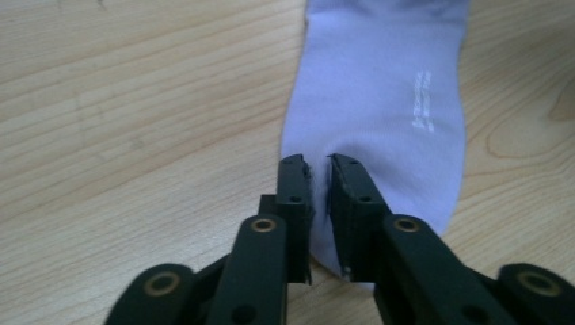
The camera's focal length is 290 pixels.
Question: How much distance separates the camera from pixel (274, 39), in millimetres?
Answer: 157 mm

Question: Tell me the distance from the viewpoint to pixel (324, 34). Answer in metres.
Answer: 0.152 m

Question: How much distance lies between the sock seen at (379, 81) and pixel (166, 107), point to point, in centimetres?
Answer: 9.8 cm

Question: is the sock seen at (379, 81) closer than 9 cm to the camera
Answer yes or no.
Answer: No

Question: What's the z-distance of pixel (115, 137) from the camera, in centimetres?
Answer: 12.7 cm

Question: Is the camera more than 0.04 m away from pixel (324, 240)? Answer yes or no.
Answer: Yes

